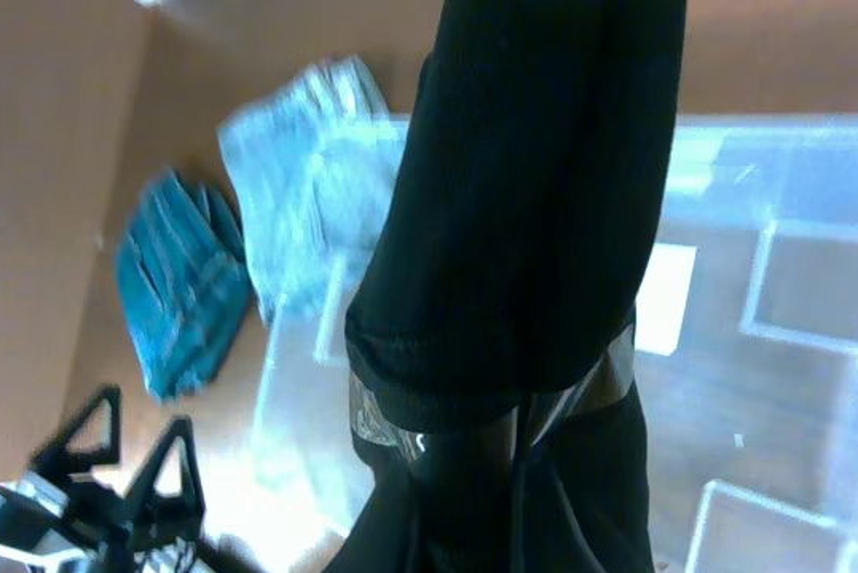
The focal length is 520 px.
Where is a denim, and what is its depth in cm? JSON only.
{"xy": [179, 264], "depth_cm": 61.4}
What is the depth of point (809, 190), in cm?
32.8
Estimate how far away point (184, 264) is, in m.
0.610
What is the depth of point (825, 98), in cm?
33.3
